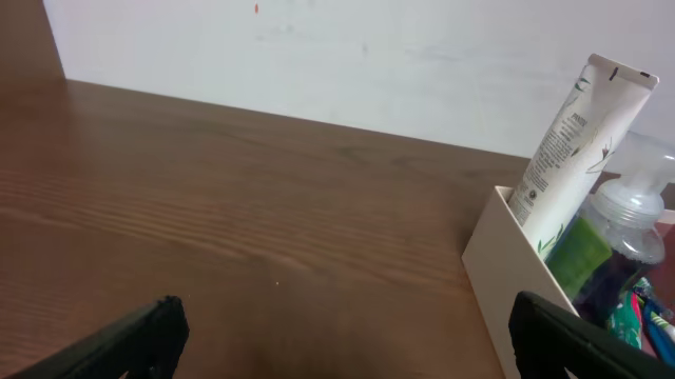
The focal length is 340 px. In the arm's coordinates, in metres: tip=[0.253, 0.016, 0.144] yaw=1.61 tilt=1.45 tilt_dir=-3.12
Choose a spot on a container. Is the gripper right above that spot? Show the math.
Container: pixel (506, 276)
Spot straight below the gripper: below the picture
Error right in the picture ≈ 0.148 m
Error up in the picture ≈ 0.126 m
Picture right, in the arm's axes = (cos(yaw), sin(yaw)) = (cos(1.61), sin(1.61)) = (-0.039, 0.999)
Picture up, in the arm's axes = (-sin(yaw), cos(yaw)) = (-0.999, -0.039)
Move = error right × picture right + error up × picture up = 0.148 × (-0.039, 0.999) + 0.126 × (-0.999, -0.039) = (-0.132, 0.143) m
New position = tip + move = (0.253, 0.016) + (-0.132, 0.143) = (0.121, 0.159) m
Distance to move = √((-0.132)² + 0.143²) = 0.195 m
Lined up (within 0.02 m)? 0.195 ≥ 0.02, so no
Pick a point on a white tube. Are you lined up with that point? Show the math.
White tube: pixel (575, 137)
Spot straight below the gripper: below the picture
Error right in the picture ≈ 0.167 m
Error up in the picture ≈ 0.162 m
Picture right, in the arm's axes = (cos(yaw), sin(yaw)) = (cos(1.61), sin(1.61)) = (-0.039, 0.999)
Picture up, in the arm's axes = (-sin(yaw), cos(yaw)) = (-0.999, -0.039)
Move = error right × picture right + error up × picture up = 0.167 × (-0.039, 0.999) + 0.162 × (-0.999, -0.039) = (-0.168, 0.161) m
New position = tip + move = (0.253, 0.016) + (-0.168, 0.161) = (0.085, 0.177) m
Distance to move = √((-0.168)² + 0.161²) = 0.233 m
Lined up (within 0.02 m)? 0.233 ≥ 0.02, so no
